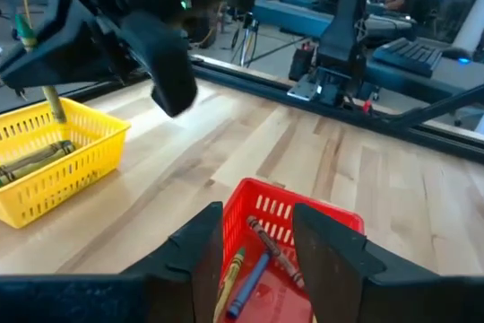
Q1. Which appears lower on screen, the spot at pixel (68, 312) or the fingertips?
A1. the spot at pixel (68, 312)

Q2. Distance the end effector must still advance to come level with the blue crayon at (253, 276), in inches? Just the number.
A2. 3.9

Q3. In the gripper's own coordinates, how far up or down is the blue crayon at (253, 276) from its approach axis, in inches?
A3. down 4.6

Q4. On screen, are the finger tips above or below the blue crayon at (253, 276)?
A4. above

